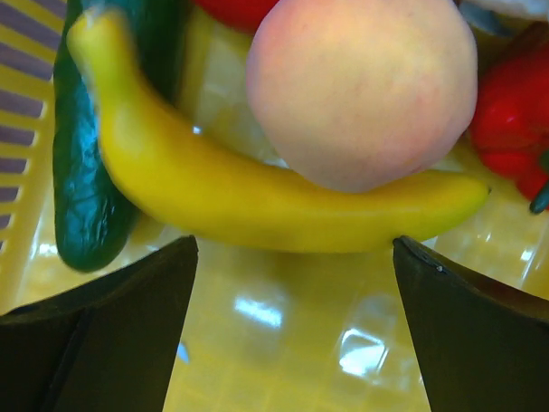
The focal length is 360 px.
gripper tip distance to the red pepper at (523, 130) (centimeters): 10
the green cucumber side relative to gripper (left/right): left
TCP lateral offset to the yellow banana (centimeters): left: 4
